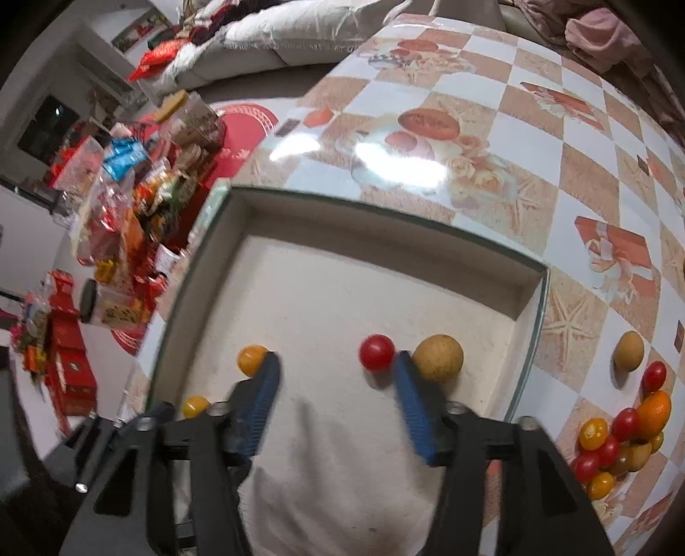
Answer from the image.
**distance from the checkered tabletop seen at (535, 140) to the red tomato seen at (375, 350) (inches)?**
That's roughly 8.4 in.

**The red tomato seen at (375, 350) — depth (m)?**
Maybe 0.127 m.

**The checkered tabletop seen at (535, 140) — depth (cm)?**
14.3 cm.

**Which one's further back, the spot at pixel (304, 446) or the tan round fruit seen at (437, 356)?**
Probably the spot at pixel (304, 446).

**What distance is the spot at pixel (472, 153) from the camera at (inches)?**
Depth: 6.2 in.

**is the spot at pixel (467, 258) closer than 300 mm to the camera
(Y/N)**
Y

